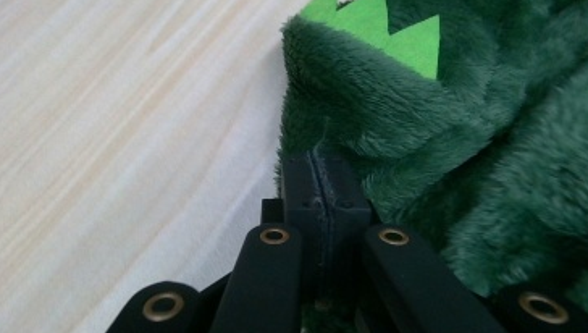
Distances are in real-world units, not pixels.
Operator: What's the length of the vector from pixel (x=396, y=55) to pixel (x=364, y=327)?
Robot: I get 62 millimeters.
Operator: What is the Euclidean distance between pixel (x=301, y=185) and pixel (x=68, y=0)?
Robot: About 165 millimeters apart.
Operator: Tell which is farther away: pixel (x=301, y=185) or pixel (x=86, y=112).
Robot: Pixel (x=86, y=112), it's more distant.
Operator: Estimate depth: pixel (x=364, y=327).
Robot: Around 70 millimeters.
